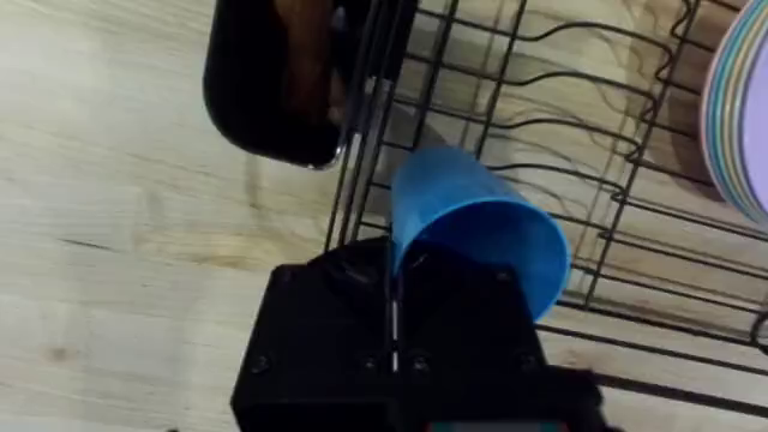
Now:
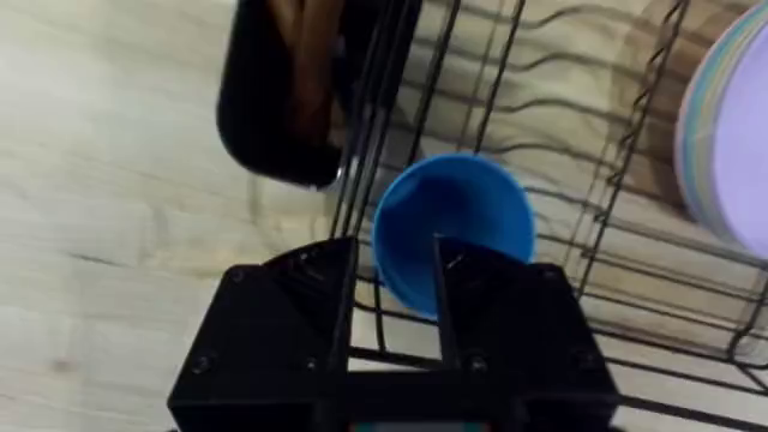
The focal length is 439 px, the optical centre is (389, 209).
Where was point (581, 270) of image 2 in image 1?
[598, 251]
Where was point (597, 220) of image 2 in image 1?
[614, 198]
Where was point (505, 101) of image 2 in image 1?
[516, 74]
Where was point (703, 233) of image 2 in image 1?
[729, 211]
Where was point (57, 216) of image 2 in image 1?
[48, 200]
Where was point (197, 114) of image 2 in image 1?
[190, 91]
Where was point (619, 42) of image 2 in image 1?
[638, 8]
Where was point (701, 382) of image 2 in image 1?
[721, 367]
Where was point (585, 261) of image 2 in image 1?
[601, 241]
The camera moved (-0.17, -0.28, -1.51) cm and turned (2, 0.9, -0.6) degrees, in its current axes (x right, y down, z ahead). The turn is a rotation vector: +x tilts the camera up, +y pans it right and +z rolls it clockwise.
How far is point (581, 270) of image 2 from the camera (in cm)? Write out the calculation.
Same point in image 1: (598, 251)
Lens distortion: small
With the camera's turn undone = (598, 251) rotated by (-2, -0.9, 0.6) degrees = (590, 268)
Shift in x = 590 − 581 = 9 px, too small to triangulate
Depth ≈ 34.5 cm
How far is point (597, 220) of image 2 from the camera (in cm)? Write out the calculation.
Same point in image 1: (614, 198)
Lens distortion: small
With the camera's turn undone = (614, 198) rotated by (-2, -0.9, 0.6) degrees = (605, 216)
Shift in x = 605 − 597 = 8 px, too small to triangulate
Depth ≈ 33.8 cm
